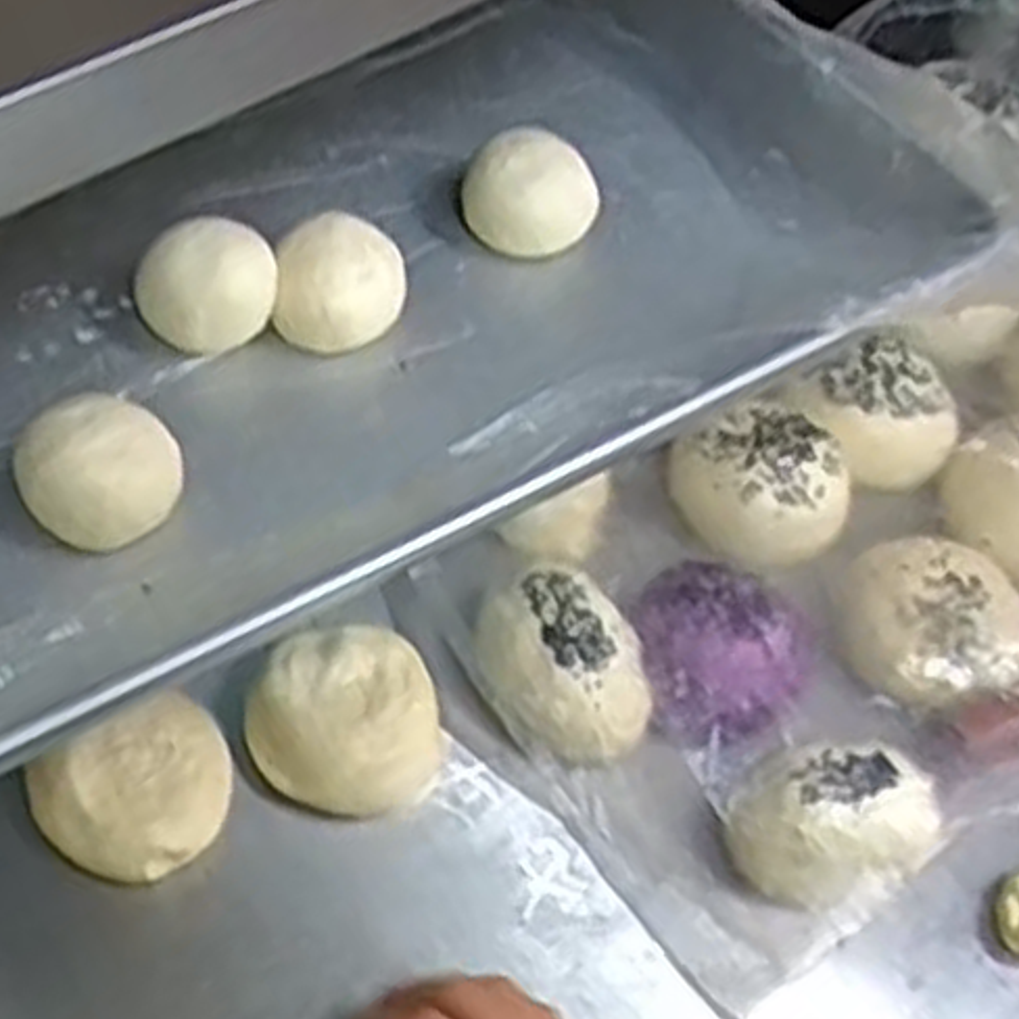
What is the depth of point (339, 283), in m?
0.560
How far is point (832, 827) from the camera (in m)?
0.570
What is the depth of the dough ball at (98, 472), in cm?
51.4
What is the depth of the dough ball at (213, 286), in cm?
56.5
